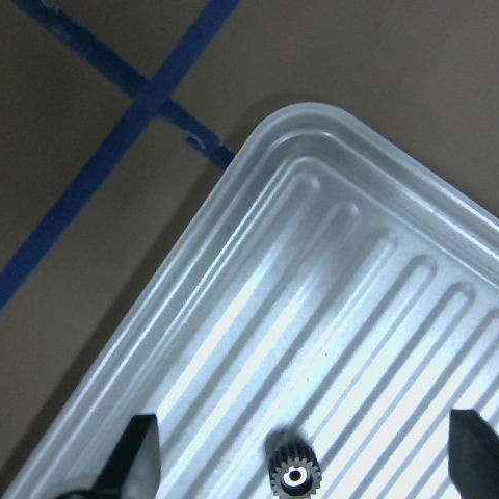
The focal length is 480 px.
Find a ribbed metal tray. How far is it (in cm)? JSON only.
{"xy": [338, 300], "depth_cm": 20.1}
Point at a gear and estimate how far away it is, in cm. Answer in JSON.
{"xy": [294, 468], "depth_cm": 19.6}
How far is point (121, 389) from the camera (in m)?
0.201
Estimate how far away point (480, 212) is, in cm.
19.2
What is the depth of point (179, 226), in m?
0.198
